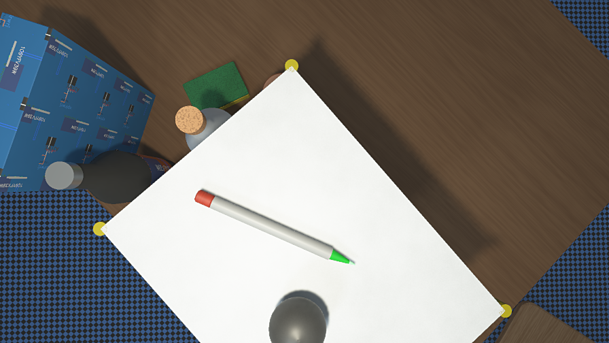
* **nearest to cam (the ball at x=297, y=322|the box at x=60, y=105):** The ball
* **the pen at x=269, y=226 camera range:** 247 mm
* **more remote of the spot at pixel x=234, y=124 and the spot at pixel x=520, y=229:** The spot at pixel x=520, y=229
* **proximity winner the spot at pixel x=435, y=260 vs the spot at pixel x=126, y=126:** The spot at pixel x=435, y=260
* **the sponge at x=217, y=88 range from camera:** 648 mm
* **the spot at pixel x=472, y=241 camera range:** 693 mm
